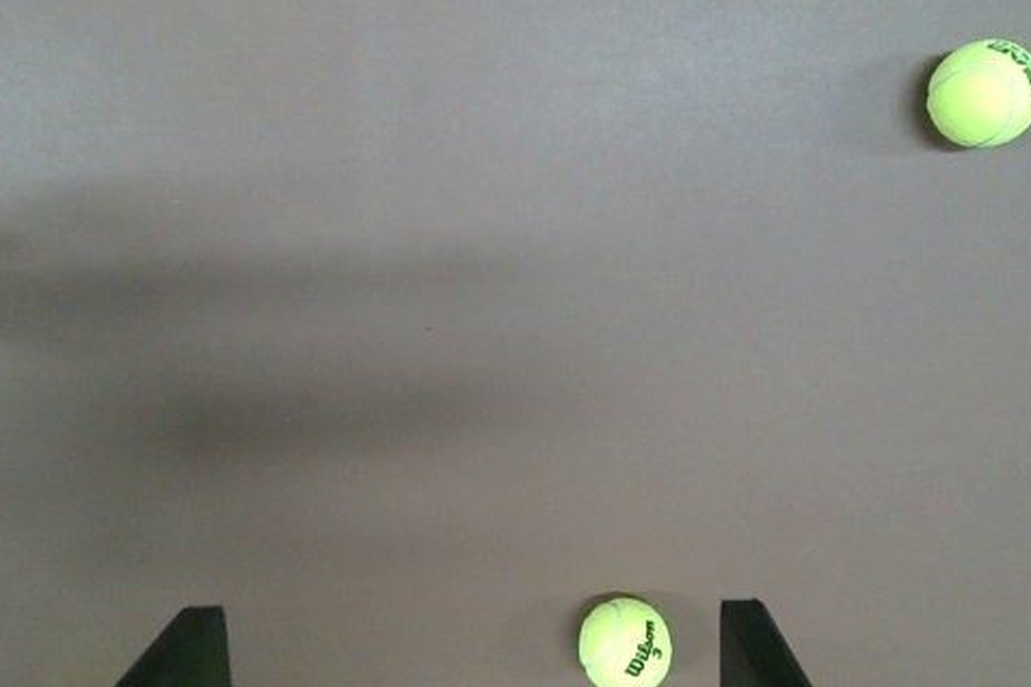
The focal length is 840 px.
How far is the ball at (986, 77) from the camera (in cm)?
51.5
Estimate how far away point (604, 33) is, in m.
0.563
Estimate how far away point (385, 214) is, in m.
0.591
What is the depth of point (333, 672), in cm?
66.6
